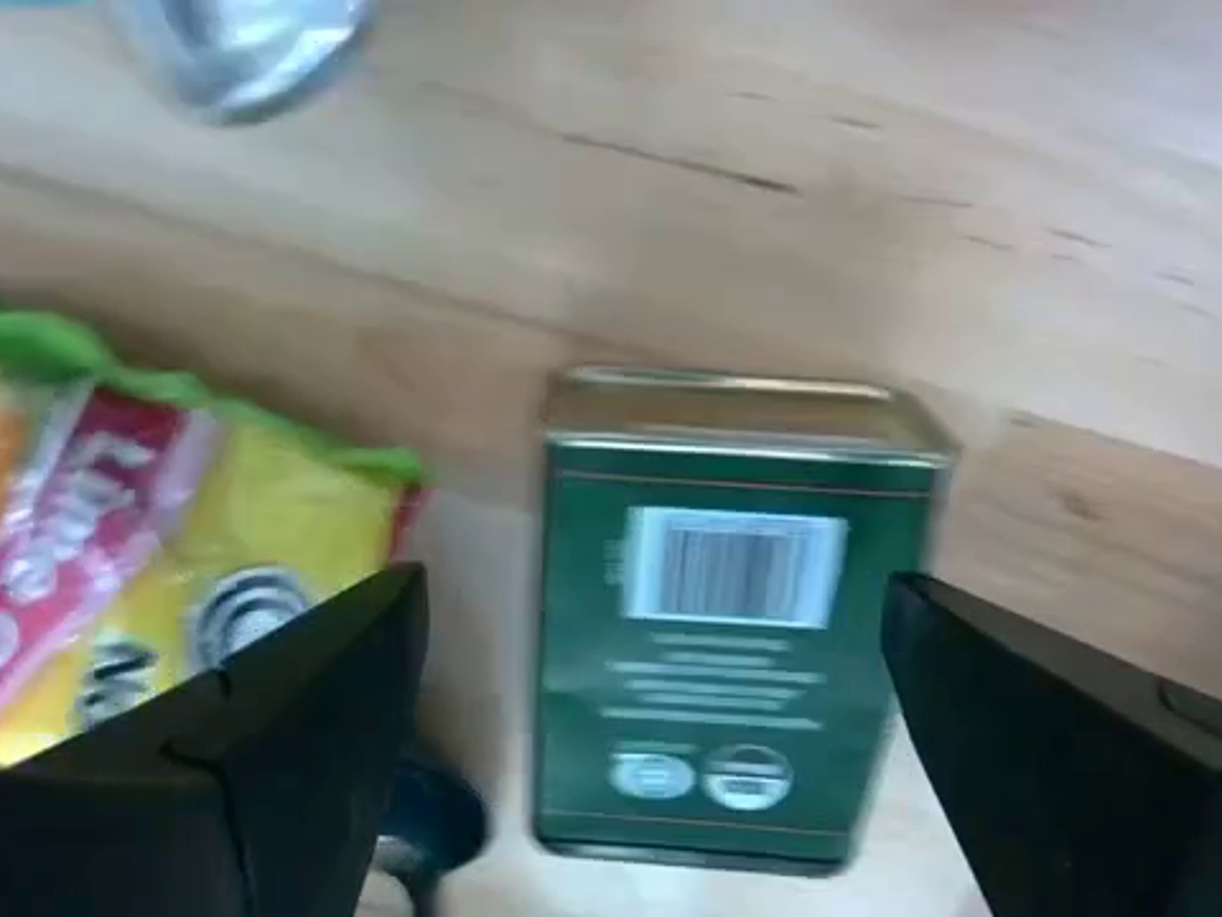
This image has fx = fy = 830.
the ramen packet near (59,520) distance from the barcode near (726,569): 102mm
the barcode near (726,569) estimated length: 30mm
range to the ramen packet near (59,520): 127mm
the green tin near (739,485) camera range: 117mm
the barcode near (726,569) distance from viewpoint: 123mm
